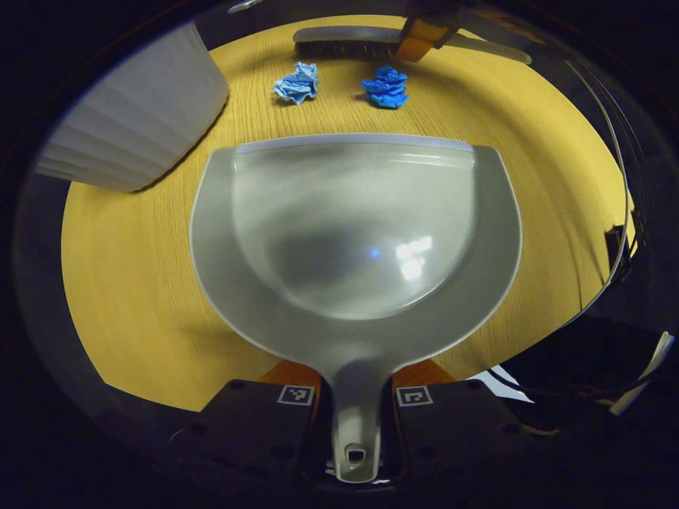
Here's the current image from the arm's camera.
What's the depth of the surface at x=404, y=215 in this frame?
The surface at x=404, y=215 sits about 13 cm away.
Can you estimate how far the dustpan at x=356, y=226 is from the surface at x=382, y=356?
approx 8 cm
